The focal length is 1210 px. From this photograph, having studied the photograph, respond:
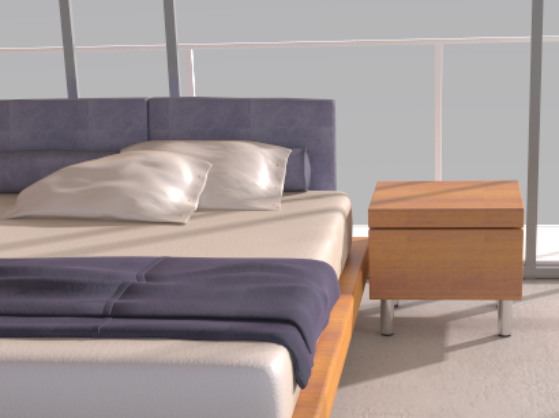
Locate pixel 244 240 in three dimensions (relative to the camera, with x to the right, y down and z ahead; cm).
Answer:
(-13, 12, 449)

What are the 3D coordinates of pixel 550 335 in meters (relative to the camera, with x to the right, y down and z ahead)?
(1.14, 0.53, 5.03)

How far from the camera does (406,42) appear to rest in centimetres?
644

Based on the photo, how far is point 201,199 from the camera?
16.5 ft

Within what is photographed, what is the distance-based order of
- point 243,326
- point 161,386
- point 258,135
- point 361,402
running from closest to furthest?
1. point 161,386
2. point 243,326
3. point 361,402
4. point 258,135

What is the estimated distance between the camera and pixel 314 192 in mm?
5270

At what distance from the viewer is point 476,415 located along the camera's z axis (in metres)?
4.22

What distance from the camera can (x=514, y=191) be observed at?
5165 millimetres

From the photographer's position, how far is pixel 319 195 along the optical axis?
520 centimetres

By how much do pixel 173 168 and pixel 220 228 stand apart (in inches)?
18.1

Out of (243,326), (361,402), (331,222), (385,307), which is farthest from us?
(385,307)

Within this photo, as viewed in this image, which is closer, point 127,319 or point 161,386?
point 161,386

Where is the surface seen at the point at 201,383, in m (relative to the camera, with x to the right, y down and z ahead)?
(-0.21, 0.47, 3.23)

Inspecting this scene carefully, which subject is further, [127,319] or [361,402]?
[361,402]

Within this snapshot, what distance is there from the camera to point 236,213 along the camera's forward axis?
494 centimetres

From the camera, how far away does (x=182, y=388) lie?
127 inches

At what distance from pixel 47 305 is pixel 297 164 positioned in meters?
1.83

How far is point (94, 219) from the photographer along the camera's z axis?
16.1 feet

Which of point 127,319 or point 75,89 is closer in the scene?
point 127,319

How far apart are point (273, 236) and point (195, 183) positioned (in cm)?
63

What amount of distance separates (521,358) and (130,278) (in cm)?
172

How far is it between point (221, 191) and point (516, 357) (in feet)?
4.53

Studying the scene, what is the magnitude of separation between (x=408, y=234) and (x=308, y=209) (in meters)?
0.42
